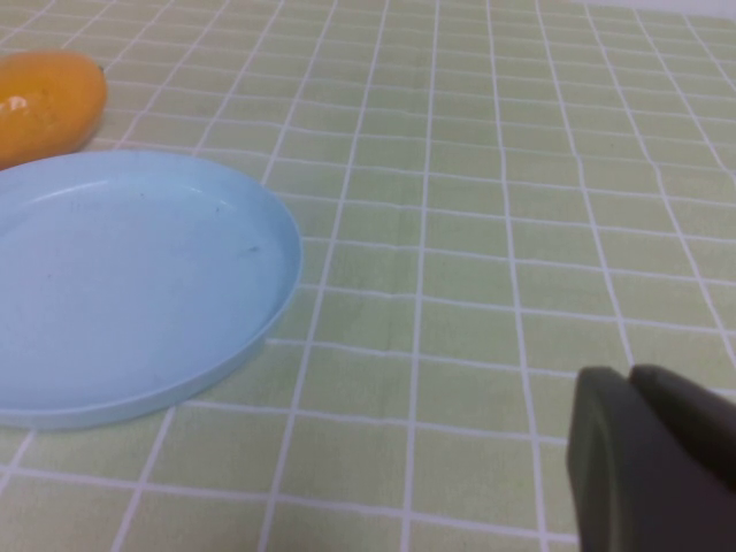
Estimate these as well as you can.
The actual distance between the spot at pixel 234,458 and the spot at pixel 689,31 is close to 53.4 cm.
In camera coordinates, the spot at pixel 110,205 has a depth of 35.0 cm.
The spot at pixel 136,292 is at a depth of 30.6 cm.
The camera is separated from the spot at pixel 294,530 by 22.9 cm.
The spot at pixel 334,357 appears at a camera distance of 28.6 cm.
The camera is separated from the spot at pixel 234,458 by 24.8 cm.
